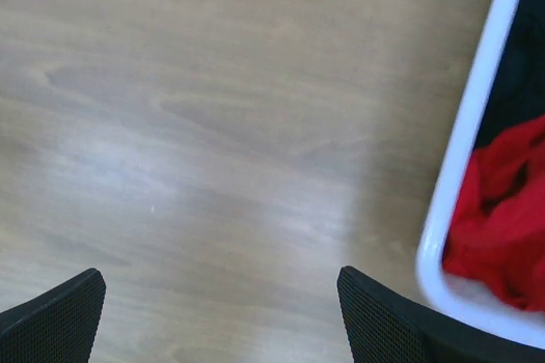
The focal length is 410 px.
Input: gripper has to go left to reach the cloth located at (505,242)? Reply YES or NO.
Output: NO
Input: How much does the wrist need to advance for the fingertips to be even with the cloth? [m] Round it. Tell me briefly.
Output: 0.07 m from the fingertips.
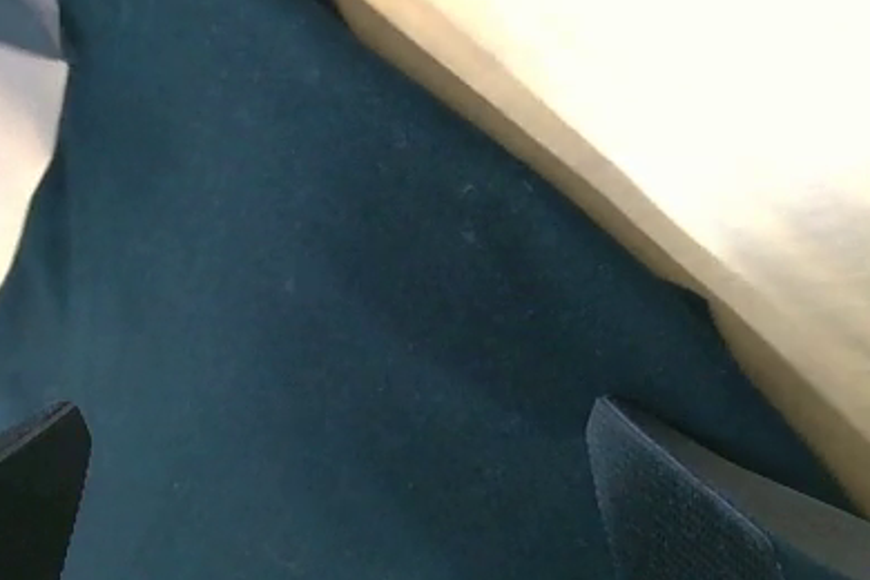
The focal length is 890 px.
Input: How much does the wrist need to advance for the fingertips to be even with the black cloth located at (333,331)? [m] Round it. Tell me briefly.
Output: 0.04 m from the fingertips.
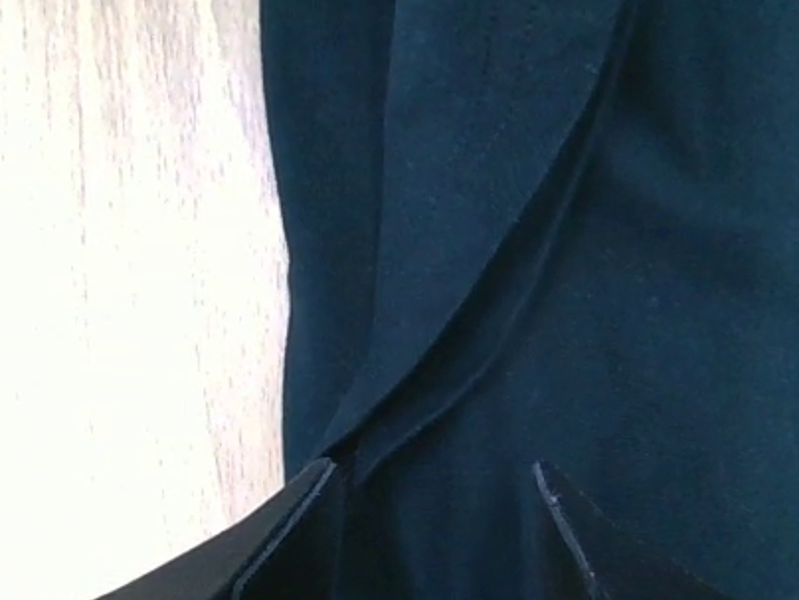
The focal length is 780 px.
Input: How much does the wrist need to advance for the fingertips to be even with the black cloth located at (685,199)? [m] Round it. Tell me briefly.
Output: 0.05 m from the fingertips.
